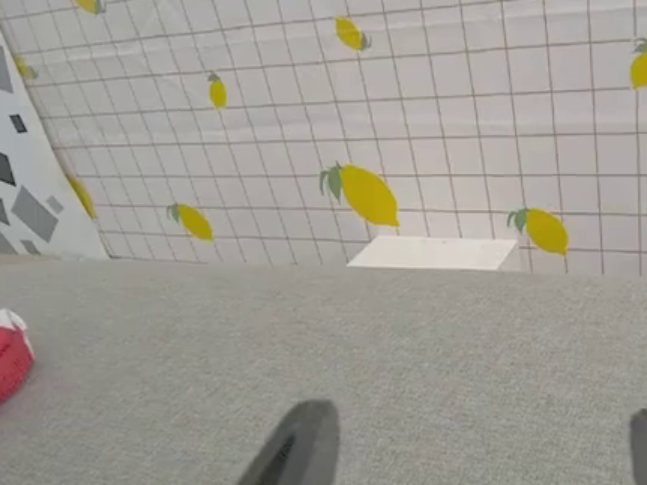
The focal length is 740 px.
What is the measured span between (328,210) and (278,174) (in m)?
0.089

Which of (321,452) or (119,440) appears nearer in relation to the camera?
(321,452)

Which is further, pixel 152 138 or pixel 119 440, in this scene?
pixel 152 138

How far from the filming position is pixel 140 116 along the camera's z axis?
3.986 ft

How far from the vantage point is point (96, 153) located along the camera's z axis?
1307 mm

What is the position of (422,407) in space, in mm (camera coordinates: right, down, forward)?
(43, 72, 315)

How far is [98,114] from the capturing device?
4.134ft

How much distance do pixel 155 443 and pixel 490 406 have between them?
15.3 cm

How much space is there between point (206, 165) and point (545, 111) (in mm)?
541

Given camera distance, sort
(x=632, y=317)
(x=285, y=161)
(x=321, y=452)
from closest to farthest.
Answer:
1. (x=321, y=452)
2. (x=632, y=317)
3. (x=285, y=161)

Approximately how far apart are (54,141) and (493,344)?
1.139m

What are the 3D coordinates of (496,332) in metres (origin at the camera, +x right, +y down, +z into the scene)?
(0.086, 0.044, 0.362)

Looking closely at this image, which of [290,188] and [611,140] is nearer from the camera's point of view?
[611,140]

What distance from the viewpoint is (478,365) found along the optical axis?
1.108ft

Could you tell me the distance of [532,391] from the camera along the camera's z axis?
1.012 ft

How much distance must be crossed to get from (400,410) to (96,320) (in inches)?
9.94

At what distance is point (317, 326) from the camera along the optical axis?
1.358ft

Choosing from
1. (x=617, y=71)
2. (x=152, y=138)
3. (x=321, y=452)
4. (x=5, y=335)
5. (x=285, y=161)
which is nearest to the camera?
(x=321, y=452)

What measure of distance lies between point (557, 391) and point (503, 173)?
656 mm

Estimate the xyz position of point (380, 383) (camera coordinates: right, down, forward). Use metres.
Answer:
(0.027, 0.066, 0.342)

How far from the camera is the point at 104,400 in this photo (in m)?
0.395

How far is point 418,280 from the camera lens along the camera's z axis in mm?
448

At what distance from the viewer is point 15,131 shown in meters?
1.379
